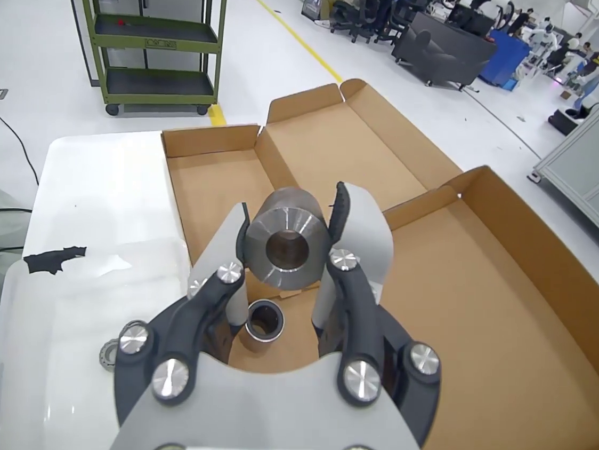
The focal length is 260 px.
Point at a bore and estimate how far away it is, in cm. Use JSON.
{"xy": [286, 247], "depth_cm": 11.5}
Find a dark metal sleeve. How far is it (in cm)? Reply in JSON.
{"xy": [264, 328], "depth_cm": 32.8}
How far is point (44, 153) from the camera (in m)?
1.174
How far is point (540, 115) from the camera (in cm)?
307.7
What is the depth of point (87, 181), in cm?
46.8
